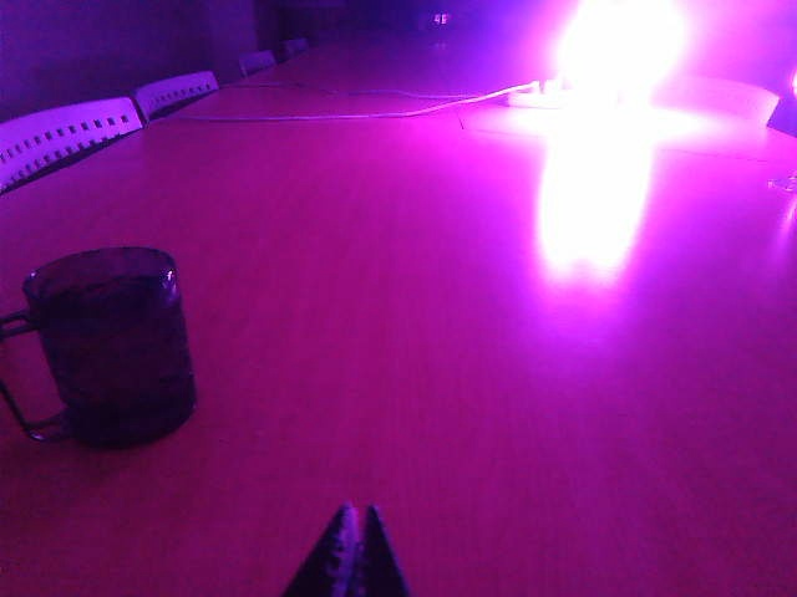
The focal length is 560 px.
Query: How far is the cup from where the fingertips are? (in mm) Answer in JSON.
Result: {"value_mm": 250}
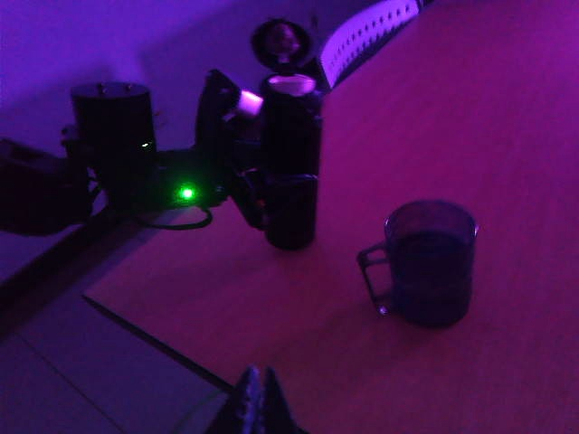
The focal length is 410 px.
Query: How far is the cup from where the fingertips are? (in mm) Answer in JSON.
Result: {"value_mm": 292}
